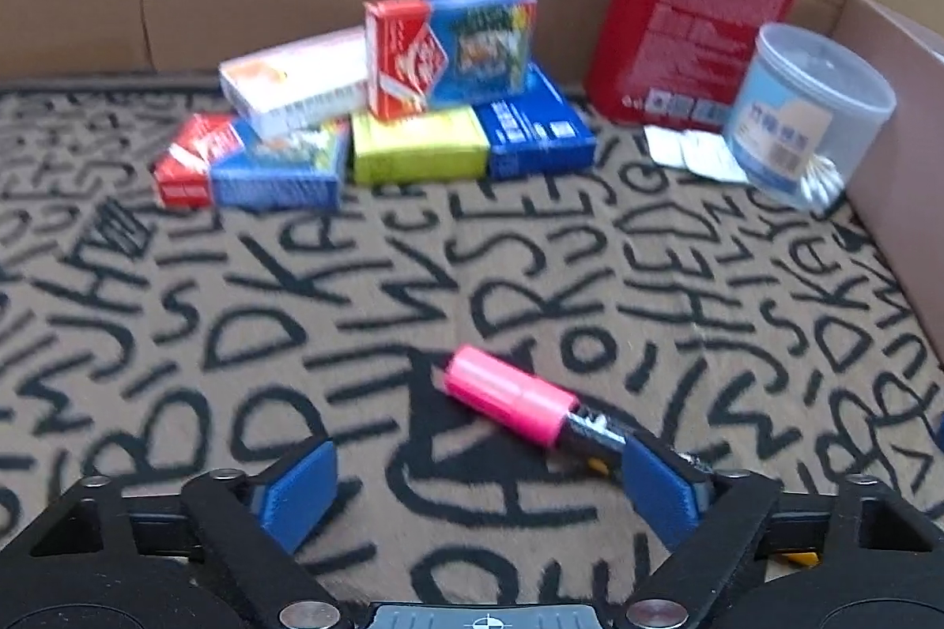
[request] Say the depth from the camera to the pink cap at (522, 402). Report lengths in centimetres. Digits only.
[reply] 18.5
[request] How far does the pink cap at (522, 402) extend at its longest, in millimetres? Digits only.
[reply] 42
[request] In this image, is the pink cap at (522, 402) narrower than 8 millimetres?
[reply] no
